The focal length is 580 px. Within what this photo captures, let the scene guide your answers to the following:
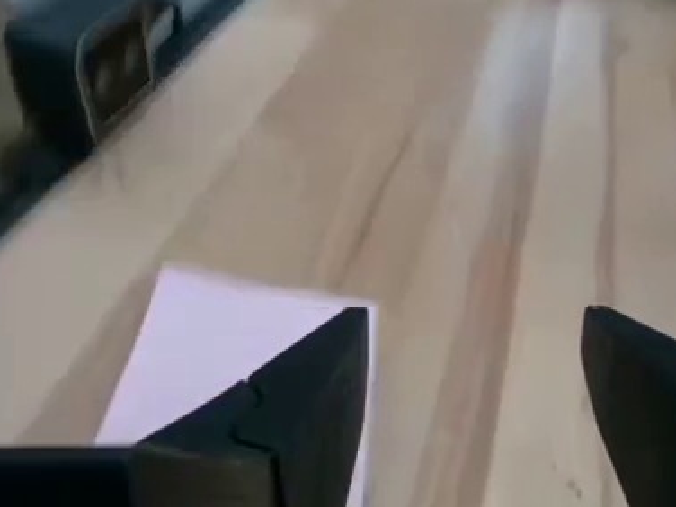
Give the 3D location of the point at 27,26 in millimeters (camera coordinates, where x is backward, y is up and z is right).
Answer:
(-208, 77, -103)

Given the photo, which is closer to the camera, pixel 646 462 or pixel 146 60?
pixel 646 462

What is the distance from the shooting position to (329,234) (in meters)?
0.24

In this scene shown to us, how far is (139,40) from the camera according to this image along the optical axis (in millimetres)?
244

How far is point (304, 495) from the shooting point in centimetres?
7.1

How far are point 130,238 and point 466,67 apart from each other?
204 mm

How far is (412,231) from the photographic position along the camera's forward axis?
9.65 inches

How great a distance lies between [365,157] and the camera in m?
0.26

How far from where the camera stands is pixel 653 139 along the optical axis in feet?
1.05

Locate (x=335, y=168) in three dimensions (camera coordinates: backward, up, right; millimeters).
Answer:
(-257, 37, 0)

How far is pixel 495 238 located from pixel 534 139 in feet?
0.26

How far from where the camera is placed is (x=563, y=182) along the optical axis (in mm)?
282

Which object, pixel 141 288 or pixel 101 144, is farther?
pixel 101 144

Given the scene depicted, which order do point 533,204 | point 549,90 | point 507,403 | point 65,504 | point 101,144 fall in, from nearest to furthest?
point 65,504 < point 507,403 < point 101,144 < point 533,204 < point 549,90

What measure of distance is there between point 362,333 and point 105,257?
14.1 cm

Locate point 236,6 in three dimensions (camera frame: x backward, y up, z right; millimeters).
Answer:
(-308, 129, -52)

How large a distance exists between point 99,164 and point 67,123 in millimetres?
18

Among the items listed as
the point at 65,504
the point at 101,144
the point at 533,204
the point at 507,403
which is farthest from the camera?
the point at 533,204

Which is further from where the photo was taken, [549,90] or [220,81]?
[549,90]

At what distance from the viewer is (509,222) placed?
10.19 inches

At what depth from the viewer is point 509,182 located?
27.4 centimetres

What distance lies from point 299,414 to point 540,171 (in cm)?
24.7

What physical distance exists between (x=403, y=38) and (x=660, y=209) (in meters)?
0.17
